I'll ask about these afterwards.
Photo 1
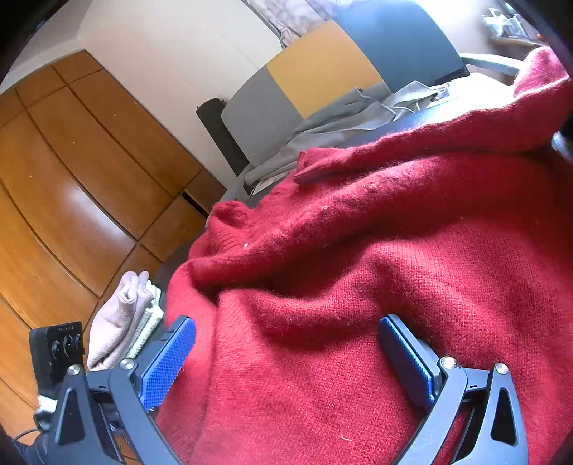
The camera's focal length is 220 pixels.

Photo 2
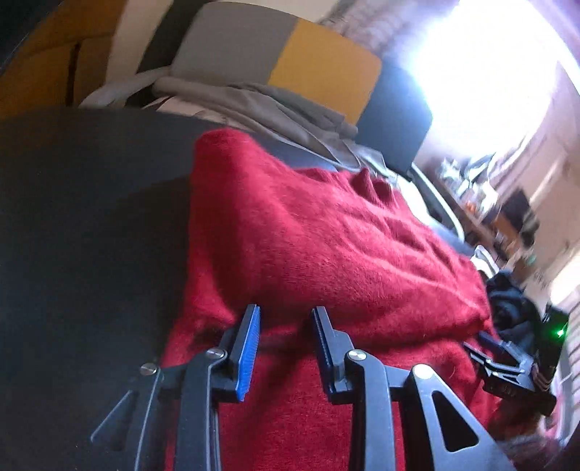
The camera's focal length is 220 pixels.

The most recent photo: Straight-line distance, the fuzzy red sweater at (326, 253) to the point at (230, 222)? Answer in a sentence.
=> Measured in 3D, the distance from the fuzzy red sweater at (326, 253) to the point at (230, 222) is 6.1 centimetres.
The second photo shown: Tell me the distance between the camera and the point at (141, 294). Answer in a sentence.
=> The distance from the camera to the point at (141, 294) is 11.0 centimetres.
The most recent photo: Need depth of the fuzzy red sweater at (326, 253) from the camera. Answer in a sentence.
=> The distance from the camera to the fuzzy red sweater at (326, 253) is 13.7 centimetres.
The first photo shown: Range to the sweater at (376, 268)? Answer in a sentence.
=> The sweater at (376, 268) lies at roughly 11.3 centimetres from the camera.
